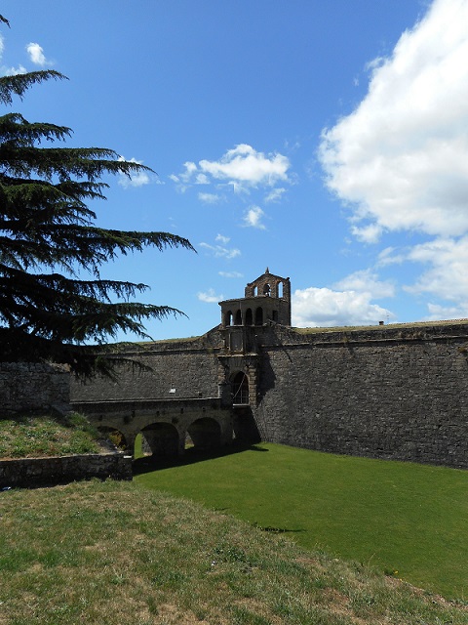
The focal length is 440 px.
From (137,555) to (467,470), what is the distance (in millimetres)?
16037

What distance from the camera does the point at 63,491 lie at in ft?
26.5

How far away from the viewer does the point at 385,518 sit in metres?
11.7

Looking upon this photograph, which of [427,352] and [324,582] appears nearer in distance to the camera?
[324,582]

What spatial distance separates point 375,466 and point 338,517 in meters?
7.71

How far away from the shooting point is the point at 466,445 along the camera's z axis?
57.8 feet

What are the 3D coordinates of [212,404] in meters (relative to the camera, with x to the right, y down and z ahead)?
(-1.17, 4.93, 23.67)

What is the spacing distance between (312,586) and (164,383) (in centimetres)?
2566

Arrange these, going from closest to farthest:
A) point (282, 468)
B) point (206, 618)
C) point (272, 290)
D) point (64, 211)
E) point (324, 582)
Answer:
1. point (206, 618)
2. point (324, 582)
3. point (64, 211)
4. point (282, 468)
5. point (272, 290)

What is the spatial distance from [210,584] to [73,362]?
9.00m

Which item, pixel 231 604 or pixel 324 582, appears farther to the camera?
pixel 324 582

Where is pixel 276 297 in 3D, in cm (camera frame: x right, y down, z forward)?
(266, -95, 2778)

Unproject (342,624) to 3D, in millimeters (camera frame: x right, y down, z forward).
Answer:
(1051, 3013, 4277)

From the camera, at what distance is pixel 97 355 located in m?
12.7

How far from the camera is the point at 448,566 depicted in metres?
8.87

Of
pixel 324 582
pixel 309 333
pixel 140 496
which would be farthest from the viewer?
pixel 309 333

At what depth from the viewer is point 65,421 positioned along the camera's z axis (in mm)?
10977

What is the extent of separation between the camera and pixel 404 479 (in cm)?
1617

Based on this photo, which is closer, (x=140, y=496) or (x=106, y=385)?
(x=140, y=496)

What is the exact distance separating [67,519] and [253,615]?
3541mm

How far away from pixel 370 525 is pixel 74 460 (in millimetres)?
7298

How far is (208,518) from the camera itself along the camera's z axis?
303 inches

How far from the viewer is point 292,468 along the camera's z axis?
711 inches
